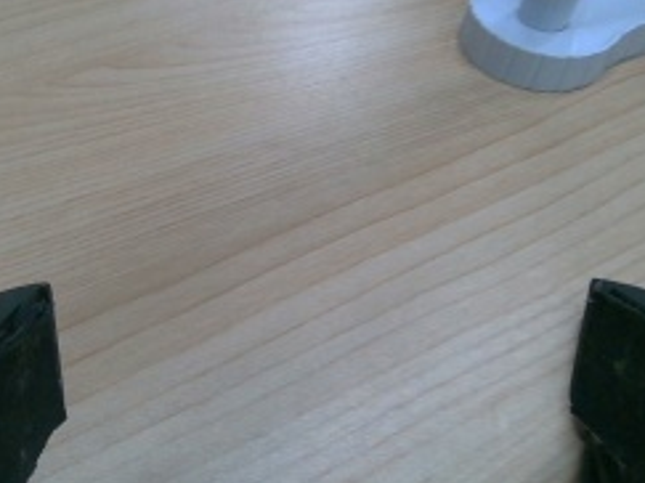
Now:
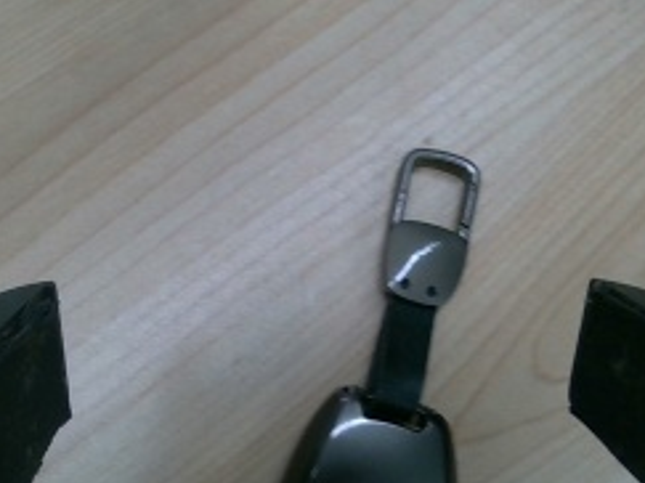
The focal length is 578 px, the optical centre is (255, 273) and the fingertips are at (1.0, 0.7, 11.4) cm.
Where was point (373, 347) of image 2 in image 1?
out of view
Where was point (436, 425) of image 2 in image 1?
out of view
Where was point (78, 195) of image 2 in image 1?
[274, 296]
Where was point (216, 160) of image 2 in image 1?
[407, 286]
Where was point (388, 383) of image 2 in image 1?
out of view
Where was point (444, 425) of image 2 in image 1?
out of view
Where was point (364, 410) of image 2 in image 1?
out of view
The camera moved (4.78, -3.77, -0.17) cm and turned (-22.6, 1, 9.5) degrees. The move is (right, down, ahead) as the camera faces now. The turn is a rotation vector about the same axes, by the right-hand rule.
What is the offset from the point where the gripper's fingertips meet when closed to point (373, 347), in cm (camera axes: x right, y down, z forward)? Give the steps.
In image 1: out of view, so can't triangulate
Depth by eye: about 15.1 cm
Right of the camera = (x - centre x) * depth / focal length = (373 - 255) * 15.1 / 578 = 3.1 cm
Down from the camera = (y - centre y) * depth / focal length = (347 - 273) * 15.1 / 578 = 1.9 cm
From the fingertips = (right, down, depth) - fingertips = (3.1, 1.9, 15.1) - (1.0, 0.7, 11.4) = (2.1, 1.2, 3.7) cm
Would closing now pinch that exact spot? no
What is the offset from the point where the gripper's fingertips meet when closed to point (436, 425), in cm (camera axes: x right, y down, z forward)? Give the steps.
In image 1: out of view, so can't triangulate
Depth by eye: about 13.3 cm
Right of the camera = (x - centre x) * depth / focal length = (436 - 255) * 13.3 / 578 = 4.2 cm
Down from the camera = (y - centre y) * depth / focal length = (425 - 273) * 13.3 / 578 = 3.5 cm
From the fingertips = (right, down, depth) - fingertips = (4.2, 3.5, 13.3) - (1.0, 0.7, 11.4) = (3.2, 2.8, 1.9) cm
Would closing now pinch that exact spot? no
